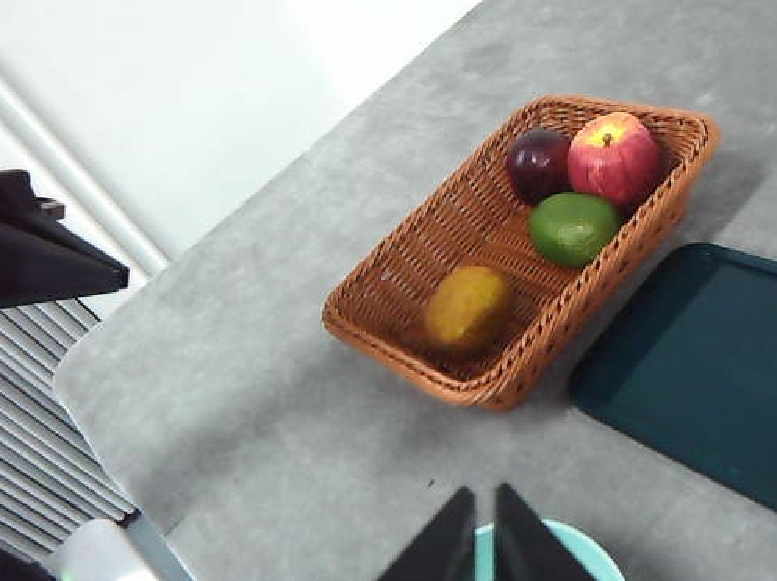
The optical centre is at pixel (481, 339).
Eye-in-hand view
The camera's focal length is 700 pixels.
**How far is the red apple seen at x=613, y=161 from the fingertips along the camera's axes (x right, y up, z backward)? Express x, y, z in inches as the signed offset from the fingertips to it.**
(3.7, 6.2, -15.2)

